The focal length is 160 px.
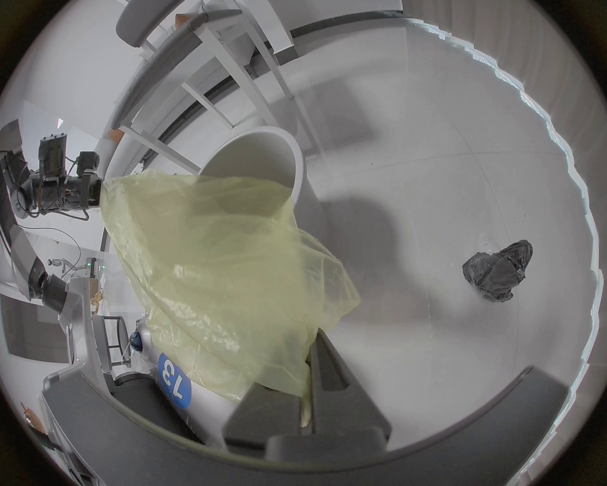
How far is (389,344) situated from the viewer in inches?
11.42

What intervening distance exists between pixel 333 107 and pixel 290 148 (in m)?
0.481

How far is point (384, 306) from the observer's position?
31.3cm

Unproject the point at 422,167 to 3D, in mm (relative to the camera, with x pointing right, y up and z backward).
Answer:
(299, 191, -334)

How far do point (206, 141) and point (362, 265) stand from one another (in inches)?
40.09

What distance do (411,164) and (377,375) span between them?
508 millimetres

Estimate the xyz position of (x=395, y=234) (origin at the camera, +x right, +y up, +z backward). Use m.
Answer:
(0.205, 0.020, -0.333)

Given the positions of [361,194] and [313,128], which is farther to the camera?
[313,128]

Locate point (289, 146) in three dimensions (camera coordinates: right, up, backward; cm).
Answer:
(-1.7, 12.0, -18.5)

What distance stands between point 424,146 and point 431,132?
0.067m

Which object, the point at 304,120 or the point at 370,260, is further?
the point at 304,120

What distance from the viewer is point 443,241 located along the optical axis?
0.290 meters

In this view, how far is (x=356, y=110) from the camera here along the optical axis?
43.8 centimetres

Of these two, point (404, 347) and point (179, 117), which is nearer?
point (404, 347)

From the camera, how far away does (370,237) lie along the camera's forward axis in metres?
0.354

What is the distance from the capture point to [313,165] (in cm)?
44.9

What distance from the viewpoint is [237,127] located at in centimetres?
66.7

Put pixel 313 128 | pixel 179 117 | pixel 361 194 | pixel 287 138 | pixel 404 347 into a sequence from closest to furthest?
pixel 287 138
pixel 404 347
pixel 361 194
pixel 313 128
pixel 179 117

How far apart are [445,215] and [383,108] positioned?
0.394m

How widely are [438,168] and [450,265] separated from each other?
0.241m

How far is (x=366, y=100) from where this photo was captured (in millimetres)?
433

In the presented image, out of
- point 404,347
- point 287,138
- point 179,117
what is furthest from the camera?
point 179,117

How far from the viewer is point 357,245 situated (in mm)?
361
